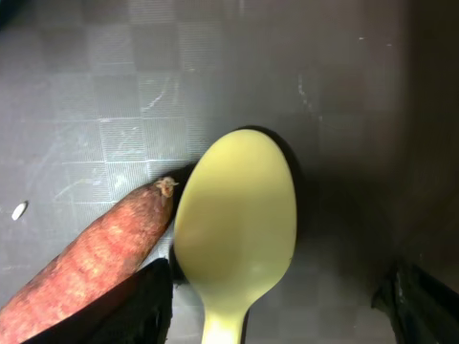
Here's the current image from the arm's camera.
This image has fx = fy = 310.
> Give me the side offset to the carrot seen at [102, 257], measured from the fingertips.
4 centimetres left.
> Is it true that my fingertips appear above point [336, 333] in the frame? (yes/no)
Yes.
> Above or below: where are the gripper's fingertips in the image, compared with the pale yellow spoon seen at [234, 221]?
Below.
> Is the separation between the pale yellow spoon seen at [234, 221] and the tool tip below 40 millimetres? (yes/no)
Yes.
